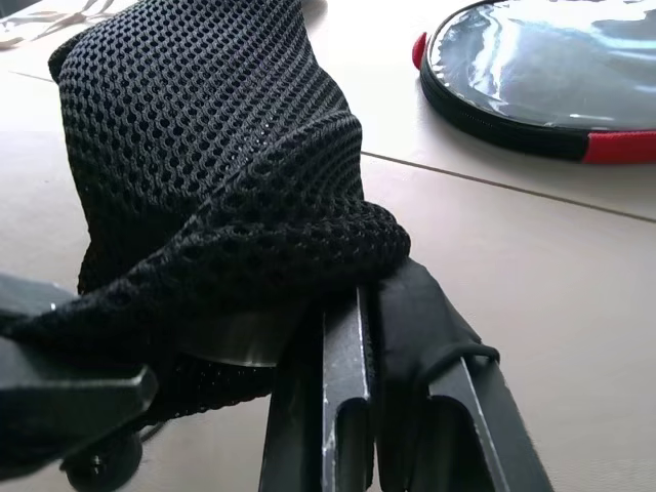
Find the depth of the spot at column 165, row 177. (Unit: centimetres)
8.0 cm
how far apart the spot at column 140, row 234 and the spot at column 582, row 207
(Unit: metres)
0.195 m
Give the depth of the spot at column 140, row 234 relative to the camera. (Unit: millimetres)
80 mm
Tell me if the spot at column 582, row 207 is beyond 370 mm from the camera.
nope
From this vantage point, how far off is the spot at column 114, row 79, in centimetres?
9.2 cm
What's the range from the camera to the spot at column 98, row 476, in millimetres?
81 mm
